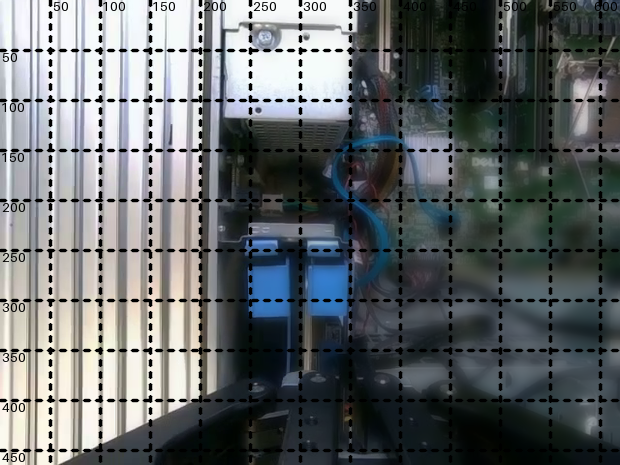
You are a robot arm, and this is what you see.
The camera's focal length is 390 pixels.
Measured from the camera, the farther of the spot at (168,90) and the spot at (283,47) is the spot at (168,90).
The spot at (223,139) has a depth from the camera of 190 millimeters.
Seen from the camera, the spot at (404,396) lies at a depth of 99 millimeters.
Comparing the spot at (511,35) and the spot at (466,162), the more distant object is the spot at (466,162).
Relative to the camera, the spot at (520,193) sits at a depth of 340 millimeters.
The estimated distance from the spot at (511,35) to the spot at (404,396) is 275 millimeters.
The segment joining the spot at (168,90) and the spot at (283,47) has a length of 196 millimeters.
